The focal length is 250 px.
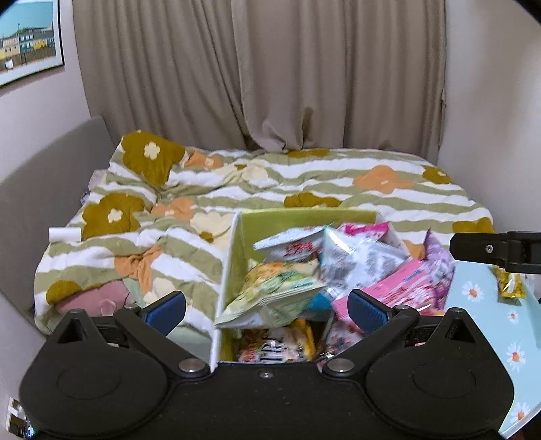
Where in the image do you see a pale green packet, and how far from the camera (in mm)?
(270, 290), 243 mm

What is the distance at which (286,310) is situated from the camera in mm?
245

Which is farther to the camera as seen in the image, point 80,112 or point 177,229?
point 80,112

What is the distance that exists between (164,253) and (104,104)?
115.4cm

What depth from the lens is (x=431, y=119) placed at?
47.44 inches

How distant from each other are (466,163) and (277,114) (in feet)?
3.687

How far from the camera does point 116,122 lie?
4.050 feet

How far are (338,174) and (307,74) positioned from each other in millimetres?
556

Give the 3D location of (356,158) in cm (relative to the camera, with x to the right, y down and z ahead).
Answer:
(45.1, -38.2, 115.0)

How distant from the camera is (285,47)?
1006 millimetres

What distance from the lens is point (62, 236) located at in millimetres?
680

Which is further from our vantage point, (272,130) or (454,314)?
(272,130)

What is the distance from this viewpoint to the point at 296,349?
27.3 centimetres

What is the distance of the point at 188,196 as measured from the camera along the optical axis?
105.6cm

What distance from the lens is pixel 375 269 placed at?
0.261 meters

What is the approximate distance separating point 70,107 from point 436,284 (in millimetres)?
1729

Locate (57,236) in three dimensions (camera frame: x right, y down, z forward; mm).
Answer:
(-735, 4, 662)

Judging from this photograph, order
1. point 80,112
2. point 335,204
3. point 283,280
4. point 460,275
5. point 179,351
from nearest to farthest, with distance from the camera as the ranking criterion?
point 179,351 → point 283,280 → point 460,275 → point 335,204 → point 80,112
